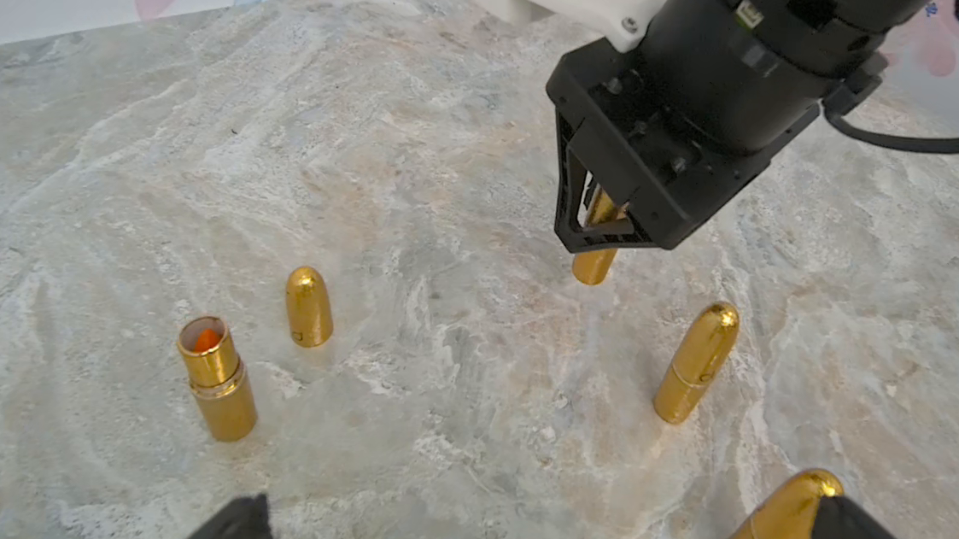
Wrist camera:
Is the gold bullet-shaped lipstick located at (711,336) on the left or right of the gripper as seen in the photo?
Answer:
right
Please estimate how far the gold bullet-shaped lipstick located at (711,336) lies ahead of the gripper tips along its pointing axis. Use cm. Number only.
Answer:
12.8
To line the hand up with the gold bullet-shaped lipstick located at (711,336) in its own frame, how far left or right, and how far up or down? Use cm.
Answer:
right 7.1 / down 7.2
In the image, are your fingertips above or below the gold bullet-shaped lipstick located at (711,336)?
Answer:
below
